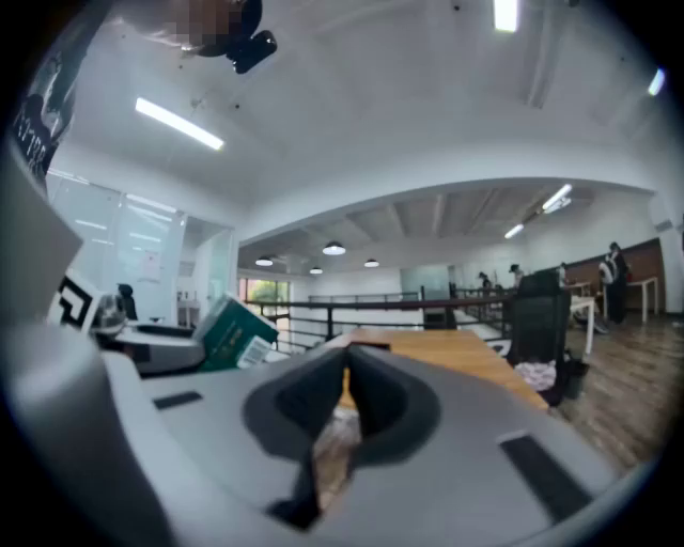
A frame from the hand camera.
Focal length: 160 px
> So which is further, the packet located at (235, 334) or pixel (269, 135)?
Pixel (269, 135).
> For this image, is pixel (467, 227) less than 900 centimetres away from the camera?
Yep.
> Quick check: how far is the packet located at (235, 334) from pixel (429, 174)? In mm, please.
Around 1970 millimetres.
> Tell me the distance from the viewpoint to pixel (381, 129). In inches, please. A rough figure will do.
Around 71 inches.
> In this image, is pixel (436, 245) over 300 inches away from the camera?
Nope.
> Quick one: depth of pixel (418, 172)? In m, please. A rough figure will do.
Around 1.51 metres.
